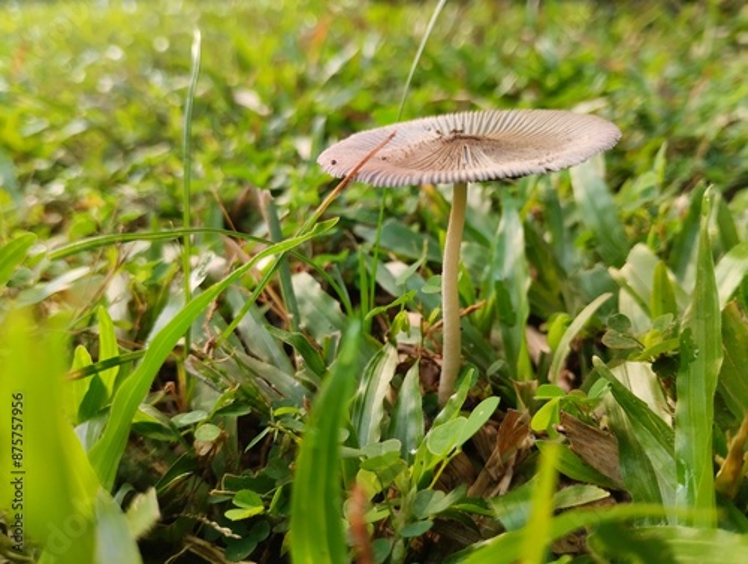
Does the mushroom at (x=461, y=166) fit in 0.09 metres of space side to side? yes
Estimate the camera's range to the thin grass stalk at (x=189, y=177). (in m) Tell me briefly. Around 0.199 metres.
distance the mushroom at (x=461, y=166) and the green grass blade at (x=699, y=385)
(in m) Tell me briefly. It comes to 0.055 metres.
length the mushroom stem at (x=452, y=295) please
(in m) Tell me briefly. It's about 0.042 metres long.
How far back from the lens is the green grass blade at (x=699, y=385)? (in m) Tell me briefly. Depth: 0.180 metres.
